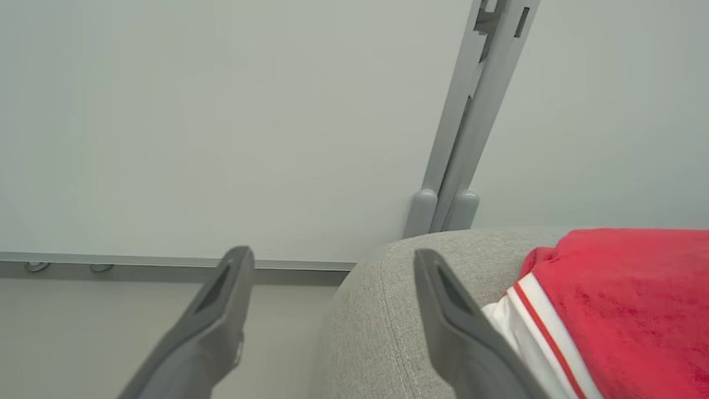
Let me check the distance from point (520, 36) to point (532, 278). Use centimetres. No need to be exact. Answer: 41 cm
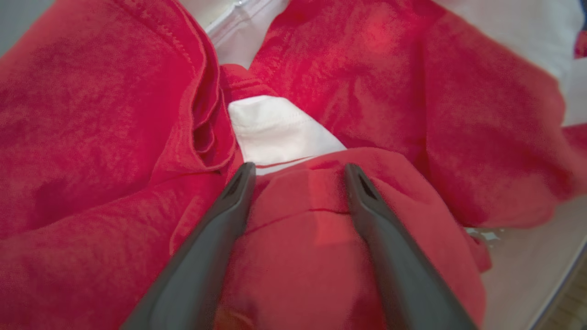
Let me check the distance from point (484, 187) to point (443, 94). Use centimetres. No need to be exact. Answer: 5 cm
